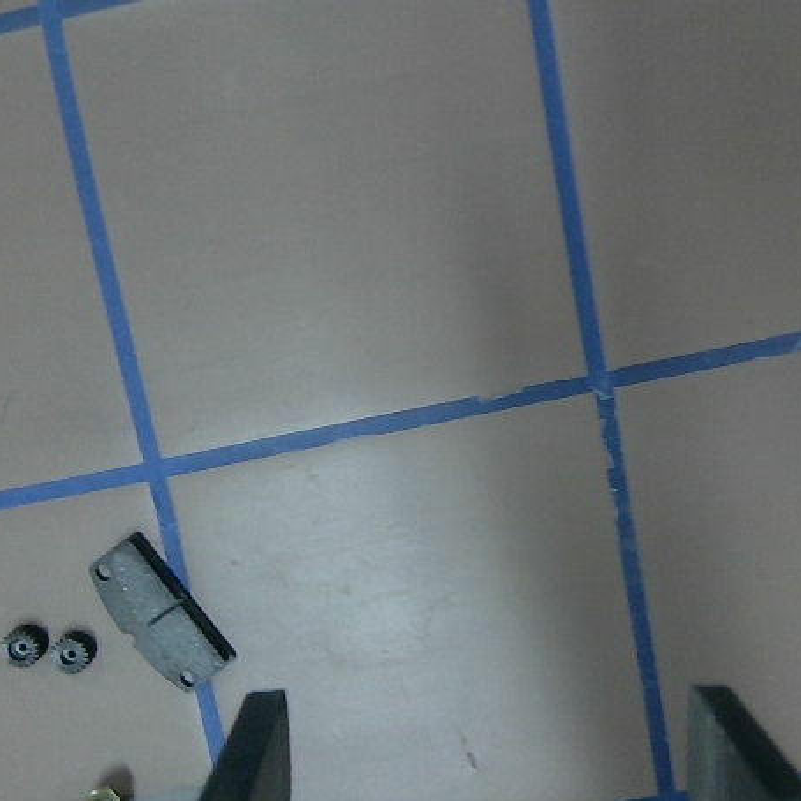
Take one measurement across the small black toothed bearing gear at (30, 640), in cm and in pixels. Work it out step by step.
True span ~ 2.6 cm
Endpoints: (7, 660), (44, 630)
Apparent span = sqrt((44 - 7)**2 + (660 - 630)**2) = 48 px
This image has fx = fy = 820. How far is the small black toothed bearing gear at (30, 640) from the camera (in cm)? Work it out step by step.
Distance = focal length * true span / apparent span = 820 * 2.6 / 48 = 44.4 cm
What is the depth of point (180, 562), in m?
0.45
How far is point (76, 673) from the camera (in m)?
0.46
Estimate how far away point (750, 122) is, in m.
0.41
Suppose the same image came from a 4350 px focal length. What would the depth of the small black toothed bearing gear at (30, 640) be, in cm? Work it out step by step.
Distance = focal length * true span / apparent span = 4350 * 2.6 / 48 = 235.6 cm
